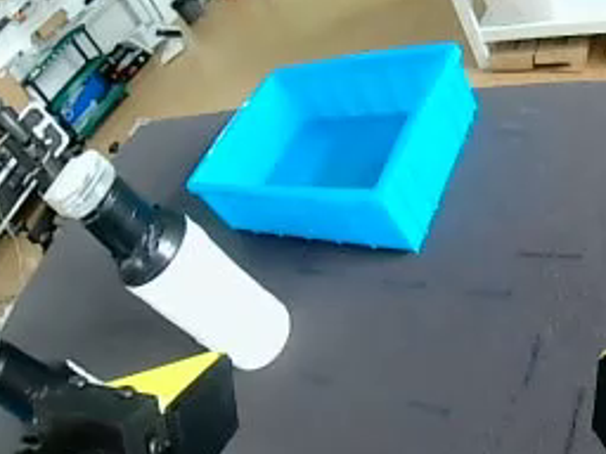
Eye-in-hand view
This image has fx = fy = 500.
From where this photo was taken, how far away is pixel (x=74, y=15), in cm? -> About 404.4 cm from the camera.
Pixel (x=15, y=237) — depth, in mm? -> About 3508 mm from the camera.
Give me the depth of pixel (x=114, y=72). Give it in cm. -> Close to 407.0 cm.
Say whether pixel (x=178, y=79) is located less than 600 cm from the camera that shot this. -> yes
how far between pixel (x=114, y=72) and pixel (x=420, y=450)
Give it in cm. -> Around 443.1 cm, point to point.
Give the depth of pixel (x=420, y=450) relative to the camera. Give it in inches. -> Pixel (x=420, y=450) sits about 10.8 in away.
